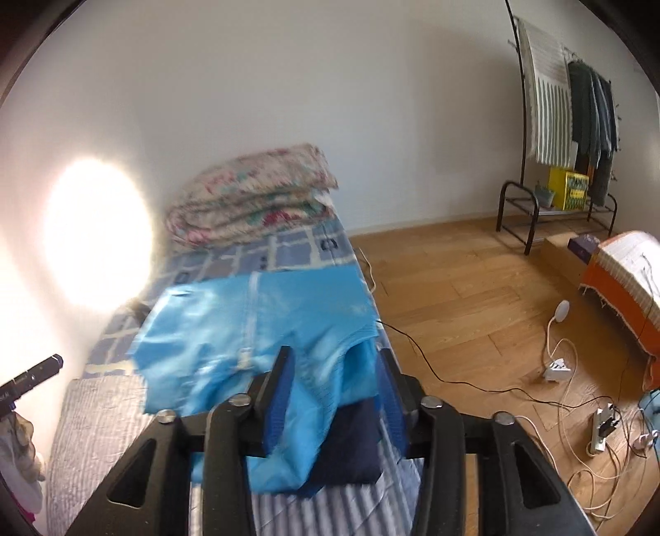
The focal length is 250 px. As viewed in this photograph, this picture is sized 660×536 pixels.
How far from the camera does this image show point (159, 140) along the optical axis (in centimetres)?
108.4

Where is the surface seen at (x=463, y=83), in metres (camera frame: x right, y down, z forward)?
(0.825, -1.238, 1.070)

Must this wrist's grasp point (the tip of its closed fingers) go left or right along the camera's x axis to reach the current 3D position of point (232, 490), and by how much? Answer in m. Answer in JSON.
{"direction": "left", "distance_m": 0.024}

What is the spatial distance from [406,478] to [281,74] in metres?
1.608

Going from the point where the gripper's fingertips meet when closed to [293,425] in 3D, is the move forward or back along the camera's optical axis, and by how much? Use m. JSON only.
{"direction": "forward", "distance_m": 0.083}

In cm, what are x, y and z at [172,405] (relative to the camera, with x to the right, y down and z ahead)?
(-18.3, 14.4, 22.8)

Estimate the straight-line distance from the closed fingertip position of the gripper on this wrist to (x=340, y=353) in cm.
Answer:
13.7

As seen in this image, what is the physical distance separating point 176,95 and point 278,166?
2.991 ft

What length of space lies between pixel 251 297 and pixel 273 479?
0.244 meters

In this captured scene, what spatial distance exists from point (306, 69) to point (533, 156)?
1430 millimetres

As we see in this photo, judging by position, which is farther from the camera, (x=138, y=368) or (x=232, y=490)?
(x=138, y=368)

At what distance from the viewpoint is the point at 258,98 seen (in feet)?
3.546

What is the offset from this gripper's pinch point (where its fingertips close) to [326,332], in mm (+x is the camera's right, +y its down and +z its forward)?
(-6, 22, 158)

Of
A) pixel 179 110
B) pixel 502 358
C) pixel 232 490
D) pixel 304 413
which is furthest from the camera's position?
pixel 179 110

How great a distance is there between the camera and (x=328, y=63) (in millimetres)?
1007

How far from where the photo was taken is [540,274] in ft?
3.448

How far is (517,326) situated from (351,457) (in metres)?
0.963

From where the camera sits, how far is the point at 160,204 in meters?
1.262

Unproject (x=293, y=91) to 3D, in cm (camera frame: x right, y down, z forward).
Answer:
(-19.9, -102.3, 108.8)

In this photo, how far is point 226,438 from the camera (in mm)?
57

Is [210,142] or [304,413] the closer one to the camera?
[304,413]

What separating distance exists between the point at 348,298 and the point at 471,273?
1086 millimetres

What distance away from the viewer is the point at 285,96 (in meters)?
1.098

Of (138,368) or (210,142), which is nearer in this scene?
(138,368)

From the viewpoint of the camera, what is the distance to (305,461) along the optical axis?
194 mm

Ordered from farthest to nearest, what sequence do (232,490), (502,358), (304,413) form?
(502,358), (304,413), (232,490)

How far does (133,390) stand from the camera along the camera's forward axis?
0.385 meters
